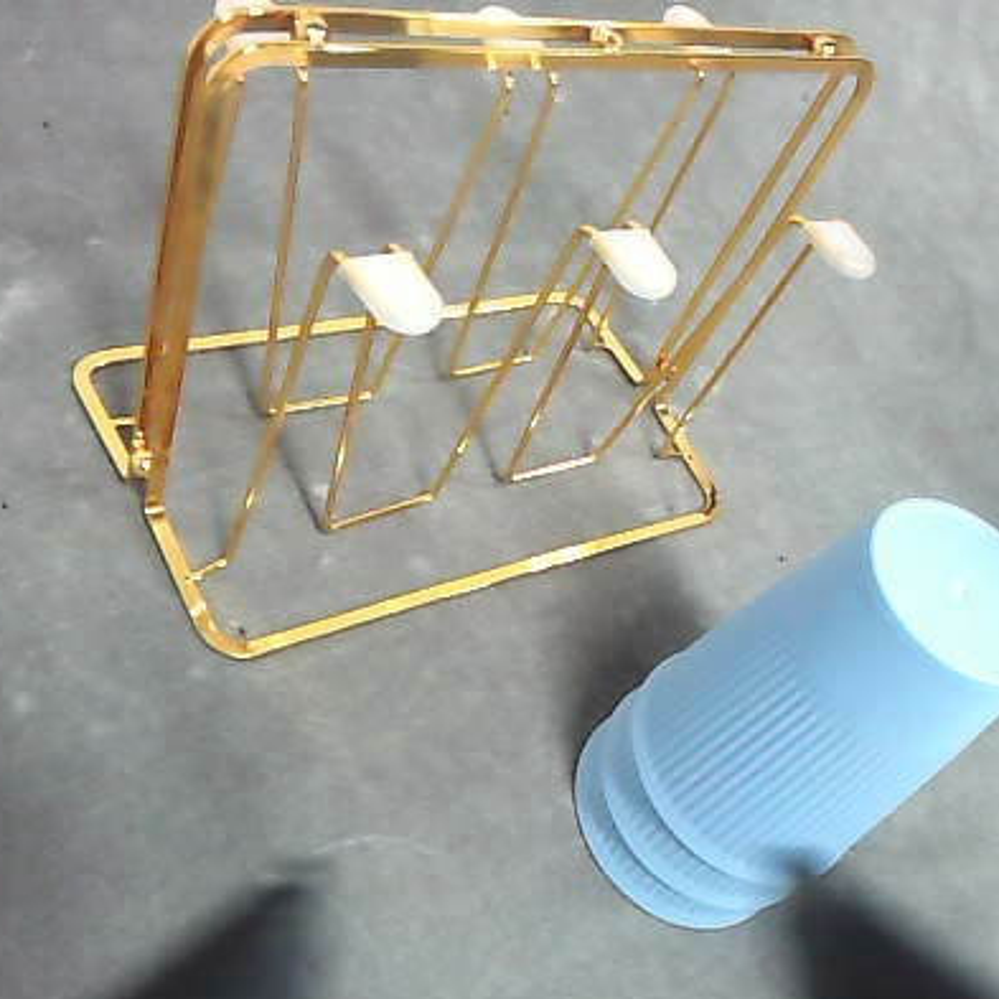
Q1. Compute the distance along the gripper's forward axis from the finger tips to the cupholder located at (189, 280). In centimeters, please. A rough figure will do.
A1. 22 centimeters

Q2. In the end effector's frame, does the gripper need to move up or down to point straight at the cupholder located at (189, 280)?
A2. up

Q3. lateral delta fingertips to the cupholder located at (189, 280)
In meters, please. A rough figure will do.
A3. 0.10 meters left

